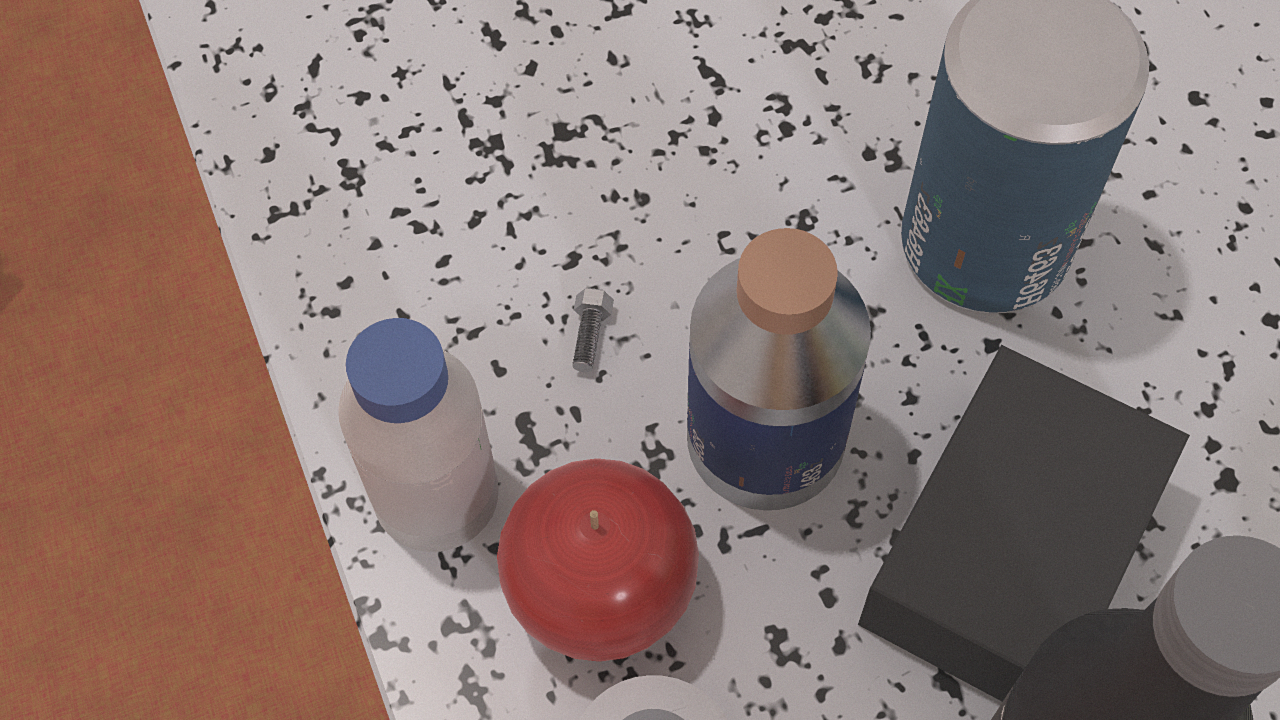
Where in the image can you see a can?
[1019,146]

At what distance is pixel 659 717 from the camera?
0.571 meters

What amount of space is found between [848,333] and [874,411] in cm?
10.0

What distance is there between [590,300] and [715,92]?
4.51 inches

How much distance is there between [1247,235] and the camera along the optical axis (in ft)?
2.170

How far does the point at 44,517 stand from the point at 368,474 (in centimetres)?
99.7

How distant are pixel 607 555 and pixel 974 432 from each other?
136 millimetres

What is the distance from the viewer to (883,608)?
1.858 feet

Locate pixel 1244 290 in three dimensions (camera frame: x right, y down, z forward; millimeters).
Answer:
(230, -26, 651)

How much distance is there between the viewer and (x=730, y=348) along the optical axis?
53.3cm

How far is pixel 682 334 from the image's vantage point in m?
0.645

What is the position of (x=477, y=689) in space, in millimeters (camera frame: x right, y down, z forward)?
(-56, 113, 585)

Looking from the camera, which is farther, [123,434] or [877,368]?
[123,434]

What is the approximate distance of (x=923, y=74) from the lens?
69.7 cm

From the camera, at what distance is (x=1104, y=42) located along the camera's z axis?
55.3 cm

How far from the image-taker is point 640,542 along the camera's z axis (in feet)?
1.787

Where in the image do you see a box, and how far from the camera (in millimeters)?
(1020, 523), 566 millimeters

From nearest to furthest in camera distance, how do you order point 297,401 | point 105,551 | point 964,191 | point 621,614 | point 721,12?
point 621,614
point 964,191
point 297,401
point 721,12
point 105,551

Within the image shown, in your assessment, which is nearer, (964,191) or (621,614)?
(621,614)
